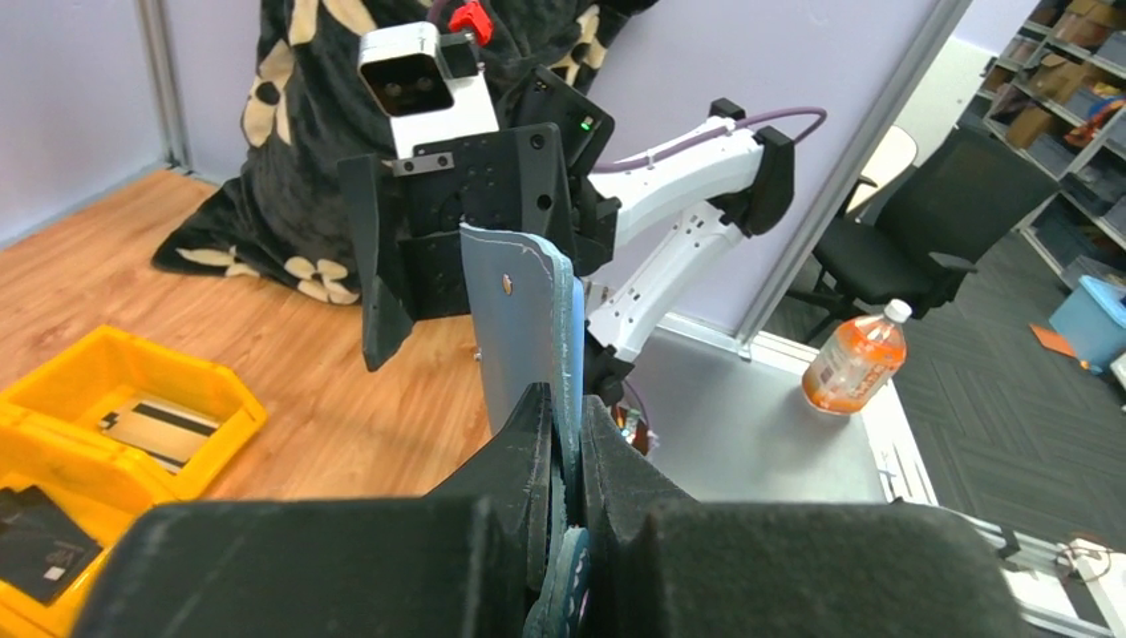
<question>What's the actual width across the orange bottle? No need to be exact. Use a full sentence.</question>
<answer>In reality, the orange bottle is 4in wide.</answer>
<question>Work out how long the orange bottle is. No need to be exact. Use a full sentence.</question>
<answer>The object referred to as the orange bottle is roughly 8in long.</answer>
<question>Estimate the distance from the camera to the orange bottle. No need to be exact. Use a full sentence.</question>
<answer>The distance between the lens and the orange bottle is 33in.</answer>
